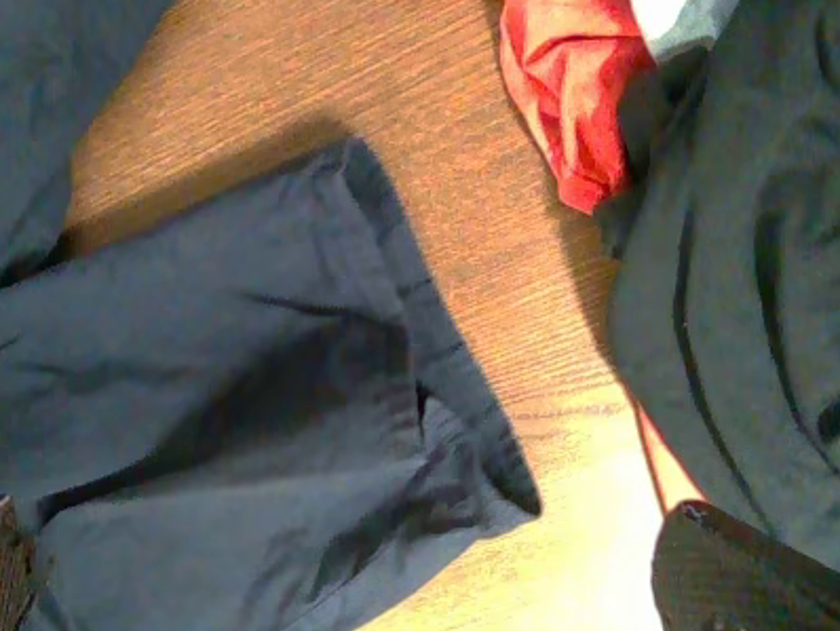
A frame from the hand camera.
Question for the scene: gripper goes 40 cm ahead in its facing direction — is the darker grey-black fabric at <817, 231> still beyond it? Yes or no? No
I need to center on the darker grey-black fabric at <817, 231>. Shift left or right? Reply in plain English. The darker grey-black fabric at <817, 231>? right.
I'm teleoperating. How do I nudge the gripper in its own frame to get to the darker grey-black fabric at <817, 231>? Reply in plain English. Move the gripper 19.2 cm to the right, 2.4 cm down and 18.8 cm forward.
